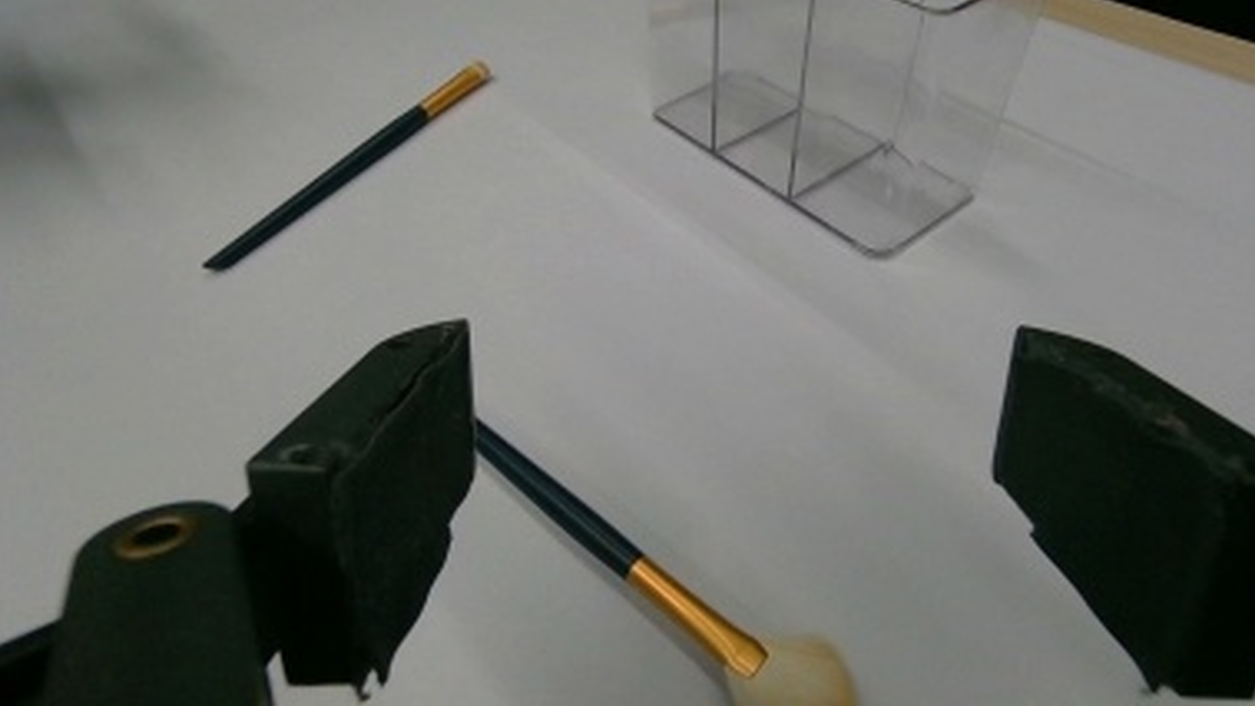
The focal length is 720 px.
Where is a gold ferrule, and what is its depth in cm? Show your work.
Position in the image: (720, 638)
Edges: (633, 571), (760, 667)
Apparent size = √((760 - 633)² + (667 - 571)²) = 159 px
Actual size ≈ 3.4 cm
Depth = focal length · actual size / apparent size = 720 · 3.4 / 159 = 15.4 cm
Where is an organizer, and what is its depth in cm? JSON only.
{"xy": [842, 31], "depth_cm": 20.8}
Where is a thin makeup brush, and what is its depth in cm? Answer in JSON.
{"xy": [789, 671], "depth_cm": 15.0}
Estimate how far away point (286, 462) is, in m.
0.064
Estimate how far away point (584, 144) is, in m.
0.299
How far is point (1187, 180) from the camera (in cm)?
27.1
